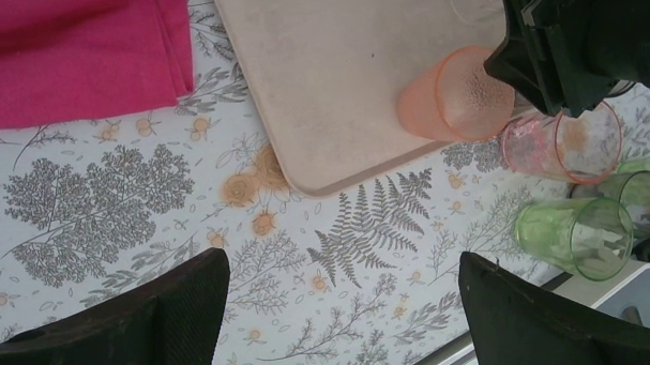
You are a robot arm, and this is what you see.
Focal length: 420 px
Operator: In gripper-forward terms, how far away is the magenta towel seen at 96,29 from the tips?
A) 94 mm
B) 147 mm
C) 60 mm
D) 230 mm
Robot: D
Operator: Estimate the distance from the fingertips to the pale pink tray seen at 334,28.
A) 149 mm
B) 318 mm
C) 1453 mm
D) 680 mm
Robot: B
Operator: Does the end effector need a leftward or rightward shift to align with the magenta towel seen at 96,29?
A) left
B) right
Robot: A
